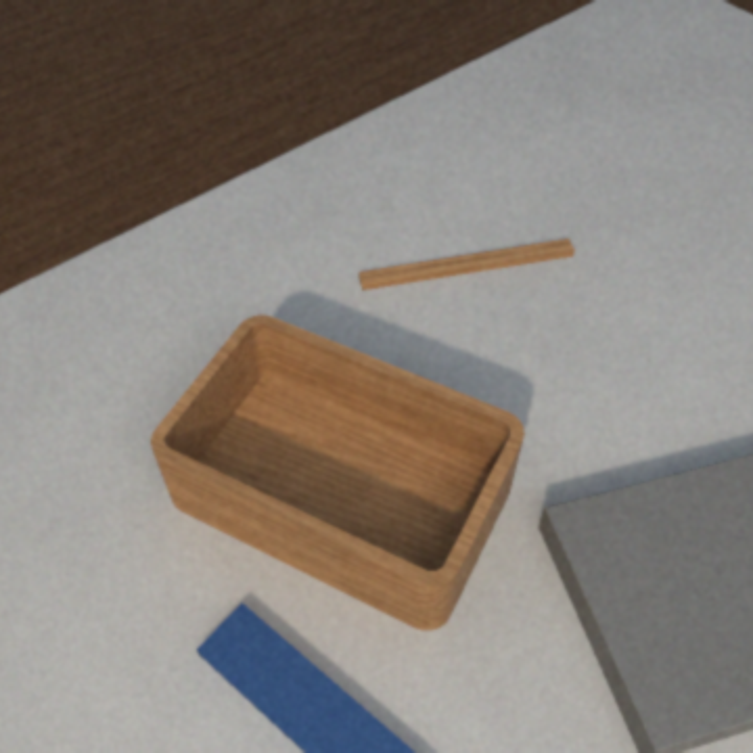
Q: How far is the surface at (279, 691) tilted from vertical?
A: 90 deg
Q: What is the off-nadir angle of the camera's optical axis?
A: 38 deg
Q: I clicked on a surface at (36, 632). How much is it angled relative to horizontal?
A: 0 deg
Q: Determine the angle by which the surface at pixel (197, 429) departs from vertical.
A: 0 deg
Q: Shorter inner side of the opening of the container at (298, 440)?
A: 68 mm
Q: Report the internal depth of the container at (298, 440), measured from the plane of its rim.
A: 35 mm
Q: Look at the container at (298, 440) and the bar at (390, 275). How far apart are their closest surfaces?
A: 63 mm
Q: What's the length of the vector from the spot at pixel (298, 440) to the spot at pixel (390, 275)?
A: 105 mm
